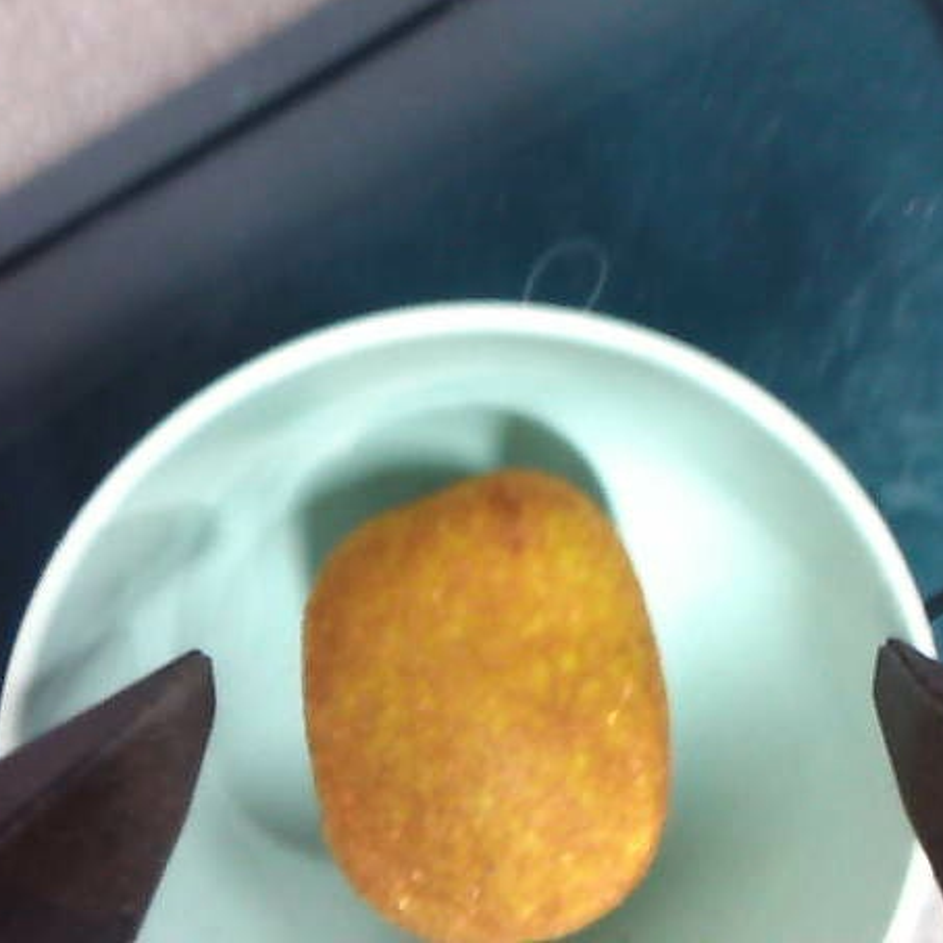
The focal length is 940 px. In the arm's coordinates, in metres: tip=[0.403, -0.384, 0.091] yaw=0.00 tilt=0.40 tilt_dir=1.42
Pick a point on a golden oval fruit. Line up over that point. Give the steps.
Golden oval fruit: at (488, 704)
Going straight down, the gripper lands at: (550, 655)
Offset right in the picture ≈ -0.009 m
Offset up in the picture ≈ -0.006 m
Picture right, in the arm's axes = (cos(yaw), sin(yaw)) = (cos(0.00), sin(0.00)) = (1.000, 0.000)
Picture up, in the arm's axes = (-sin(yaw), cos(yaw)) = (0.000, 1.000)
Move = offset right × picture right + offset up × picture up = -0.009 × (1.000, 0.000) + (-0.006) × (0.000, 1.000) = (-0.009, -0.006) m
Target = tip + move = (0.403, -0.384) + (-0.009, -0.006) = (0.394, -0.390) m
Length of the move = √((-0.009)² + (-0.006)²) = 0.011 m
Lined up before moving (within 0.02 m)? 0.011 < 0.02, so yes
